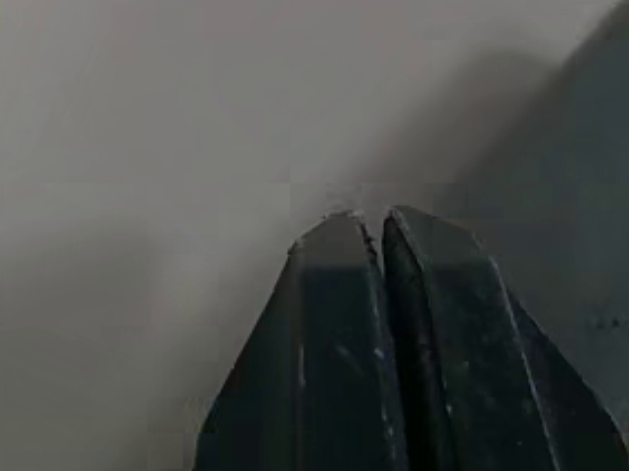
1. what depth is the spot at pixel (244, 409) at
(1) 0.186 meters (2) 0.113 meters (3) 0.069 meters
3
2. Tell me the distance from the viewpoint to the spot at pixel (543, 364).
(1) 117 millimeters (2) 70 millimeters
2
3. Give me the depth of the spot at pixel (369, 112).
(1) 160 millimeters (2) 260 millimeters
1
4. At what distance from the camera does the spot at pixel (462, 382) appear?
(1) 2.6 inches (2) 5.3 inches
1
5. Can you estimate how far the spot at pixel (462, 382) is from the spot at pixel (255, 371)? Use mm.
17 millimeters
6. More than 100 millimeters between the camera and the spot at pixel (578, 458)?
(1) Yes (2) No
2
